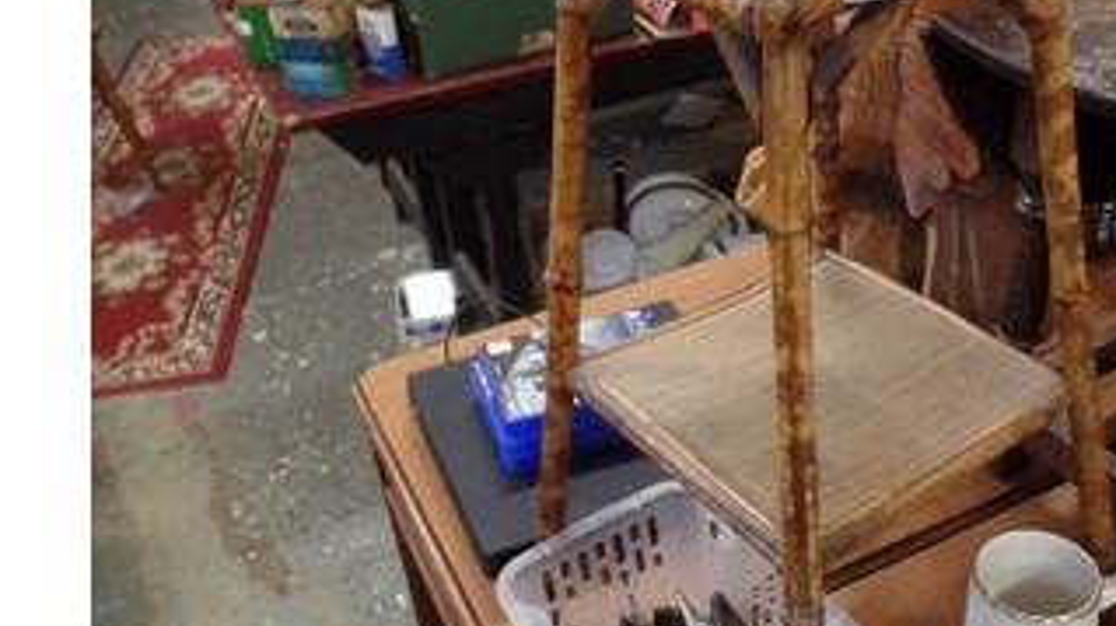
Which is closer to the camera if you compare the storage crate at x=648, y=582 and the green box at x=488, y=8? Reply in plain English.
The storage crate.
